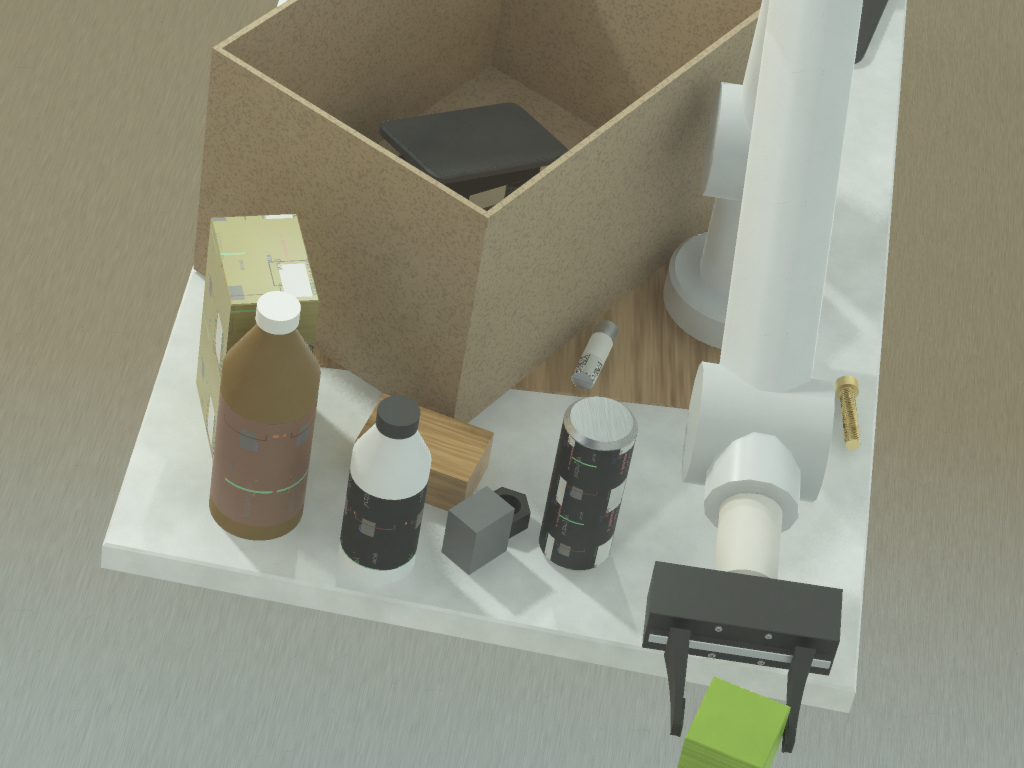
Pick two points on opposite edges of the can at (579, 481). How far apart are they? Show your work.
Actual span ≈ 5.3 cm
Endpoints: (551, 476), (623, 491)
Span in pixels = sqrt((623 - 551)^2 + (491 - 476)^2) = 74 px
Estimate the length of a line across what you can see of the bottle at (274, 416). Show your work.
Actual span ≈ 6.8 cm
Endpoints: (218, 410), (314, 421)
Span in pixels = sqrt((314 - 218)^2 + (421 - 410)^2) = 97 px
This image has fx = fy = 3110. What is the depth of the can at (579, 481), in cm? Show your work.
Distance = focal length * actual span / span in pixels = 3110 * 5.3 / 74 = 222.7 cm
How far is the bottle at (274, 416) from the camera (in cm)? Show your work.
Distance = focal length * actual span / span in pixels = 3110 * 6.8 / 97 = 218.0 cm
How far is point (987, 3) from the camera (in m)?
4.440
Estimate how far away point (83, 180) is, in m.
3.905
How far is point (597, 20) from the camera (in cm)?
256.7
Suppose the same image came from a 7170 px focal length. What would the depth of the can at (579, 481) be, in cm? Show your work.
Distance = focal length * actual span / span in pixels = 7170 * 5.3 / 74 = 513.5 cm
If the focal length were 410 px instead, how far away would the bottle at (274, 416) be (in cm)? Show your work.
Distance = focal length * actual span / span in pixels = 410 * 6.8 / 97 = 28.7 cm
